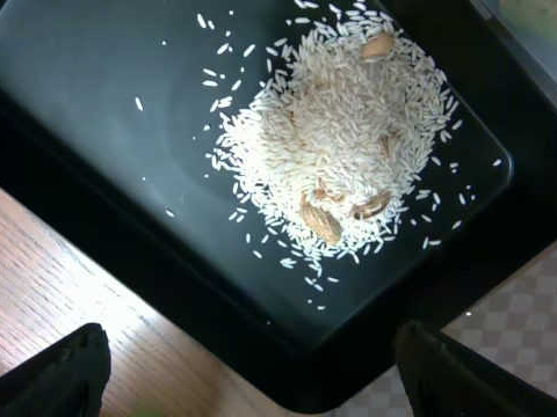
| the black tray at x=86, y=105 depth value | 18.5 centimeters |
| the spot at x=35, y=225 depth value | 20.5 centimeters |
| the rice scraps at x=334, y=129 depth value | 18.3 centimeters |
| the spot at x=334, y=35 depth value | 18.2 centimeters |
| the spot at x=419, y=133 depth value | 19.8 centimeters |
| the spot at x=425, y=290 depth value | 21.4 centimeters |
